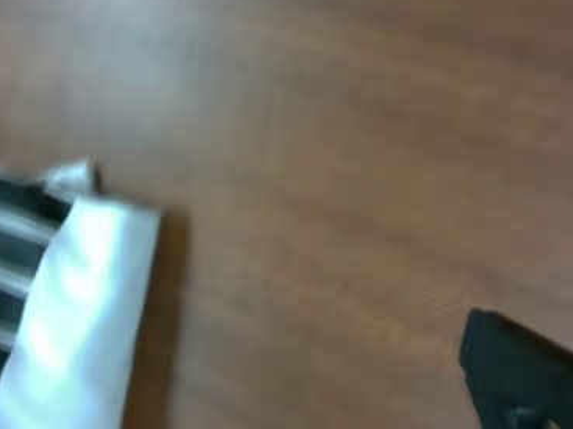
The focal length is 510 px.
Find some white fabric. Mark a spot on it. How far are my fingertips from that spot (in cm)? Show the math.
Where the fingertips would meet: pixel (230, 332), depth ≈ 9.5 cm
White fabric: pixel (67, 372), depth ≈ 28.2 cm
Ahead = object depth - fingertip depth = 28.2 - 9.5 = 18.7 cm
Right of the fingertips ≈ -9.1 cm
Down from the fingertips ≈ 9.1 cm
Distance = √(ahead² + right² + down²) = √(18.7² + (-9.1)² + 9.1²) = 22.7 cm
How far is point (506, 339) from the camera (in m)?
0.08
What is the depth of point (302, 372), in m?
0.28
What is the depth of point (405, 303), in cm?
25.6
